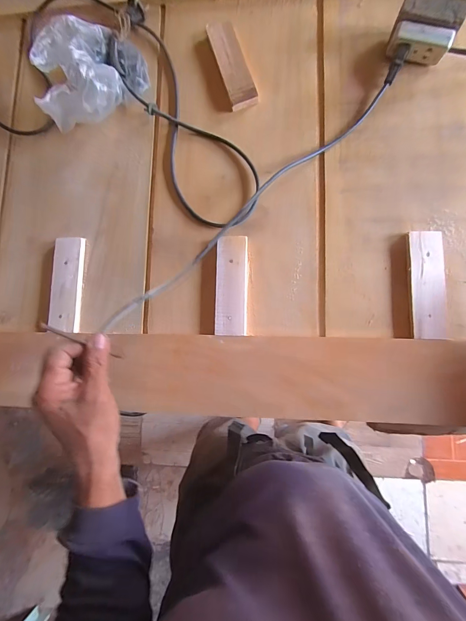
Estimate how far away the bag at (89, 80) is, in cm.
47.0
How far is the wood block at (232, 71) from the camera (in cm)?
49.0
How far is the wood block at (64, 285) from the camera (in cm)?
47.9
